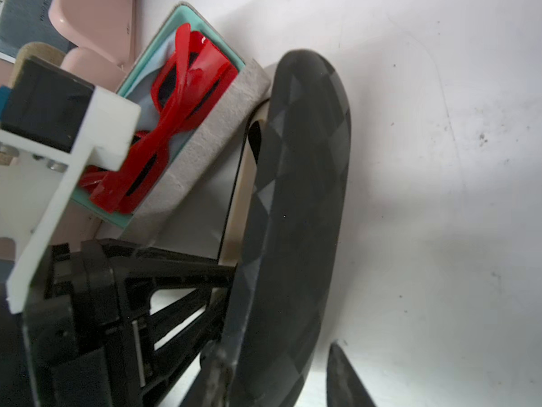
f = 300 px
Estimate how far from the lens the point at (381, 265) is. I'd estimate 16.5 cm.
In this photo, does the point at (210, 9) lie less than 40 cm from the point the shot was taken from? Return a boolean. True
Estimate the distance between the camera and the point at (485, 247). Somewhere near 14.6 cm.
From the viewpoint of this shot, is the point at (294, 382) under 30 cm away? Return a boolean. True
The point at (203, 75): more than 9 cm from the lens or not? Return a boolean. True
